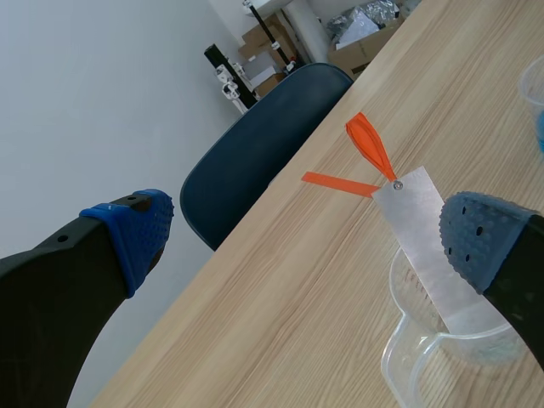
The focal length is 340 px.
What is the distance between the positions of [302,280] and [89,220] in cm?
35.5

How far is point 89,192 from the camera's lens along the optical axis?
1026 mm

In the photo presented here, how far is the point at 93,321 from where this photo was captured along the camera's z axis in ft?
0.27

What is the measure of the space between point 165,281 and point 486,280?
3.738 feet

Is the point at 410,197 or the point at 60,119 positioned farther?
the point at 60,119

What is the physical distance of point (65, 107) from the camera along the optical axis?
105.7cm

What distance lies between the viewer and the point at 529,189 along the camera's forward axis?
0.33m

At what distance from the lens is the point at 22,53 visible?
98.9 cm

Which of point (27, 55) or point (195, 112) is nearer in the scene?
point (27, 55)

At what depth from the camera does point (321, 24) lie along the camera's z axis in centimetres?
245.1

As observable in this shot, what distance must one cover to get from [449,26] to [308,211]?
1.448ft

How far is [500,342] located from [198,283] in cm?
41.3

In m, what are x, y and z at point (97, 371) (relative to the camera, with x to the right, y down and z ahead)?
(-0.439, 0.401, 0.818)

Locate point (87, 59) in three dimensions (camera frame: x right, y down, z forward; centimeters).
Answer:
(-67.3, -53.9, 118.6)

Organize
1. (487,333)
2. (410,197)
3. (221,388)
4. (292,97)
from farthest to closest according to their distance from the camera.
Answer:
1. (292,97)
2. (221,388)
3. (410,197)
4. (487,333)

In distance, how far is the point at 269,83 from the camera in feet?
7.73

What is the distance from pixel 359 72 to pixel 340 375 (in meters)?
2.30

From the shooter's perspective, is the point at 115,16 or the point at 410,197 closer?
the point at 410,197

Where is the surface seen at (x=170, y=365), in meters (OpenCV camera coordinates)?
(-0.144, 0.215, 0.459)

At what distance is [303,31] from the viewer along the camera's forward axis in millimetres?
2349

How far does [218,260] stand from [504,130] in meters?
0.43

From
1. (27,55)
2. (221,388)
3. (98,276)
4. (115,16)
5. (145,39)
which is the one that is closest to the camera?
(98,276)

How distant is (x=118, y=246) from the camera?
9.0 centimetres
